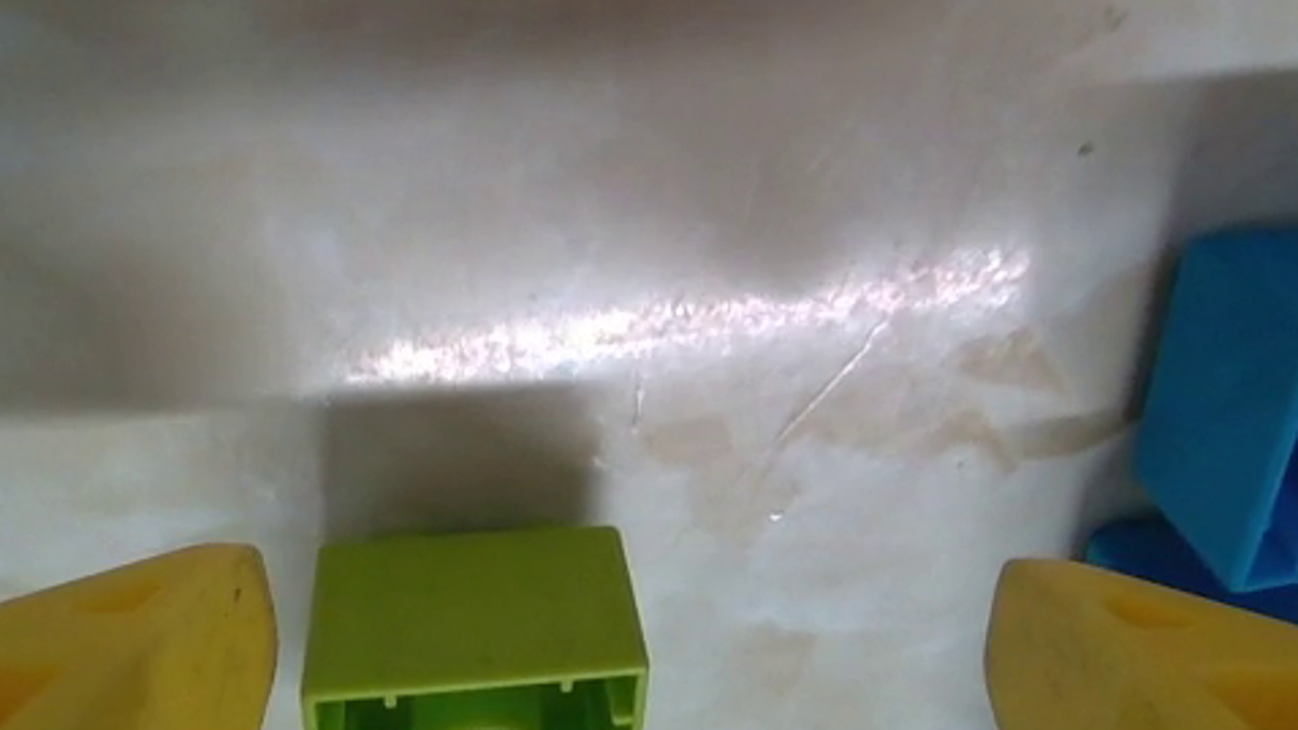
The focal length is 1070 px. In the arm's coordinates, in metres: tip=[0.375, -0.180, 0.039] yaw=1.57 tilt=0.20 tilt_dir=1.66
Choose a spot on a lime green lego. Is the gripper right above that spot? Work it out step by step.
Lime green lego: at (476, 666)
Spot straight below the gripper: (589, 439)
Offset right in the image ≈ -0.014 m
Offset up in the image ≈ -0.008 m
Image right, in the arm's axes = (cos(yaw), sin(yaw)) = (cos(1.57), sin(1.57)) = (0.001, 1.000)
Image up, in the arm's axes = (-sin(yaw), cos(yaw)) = (-1.000, 0.001)
Move = offset right × image right + offset up × image up = -0.014 × (0.001, 1.000) + (-0.008) × (-1.000, 0.001) = (0.008, -0.014) m
Target = tip + move = (0.375, -0.180) + (0.008, -0.014) = (0.383, -0.194) m
Length of the move = √(0.008² + (-0.014)²) = 0.016 m
Lined up (within 0.02 m)? 0.016 < 0.02, so yes
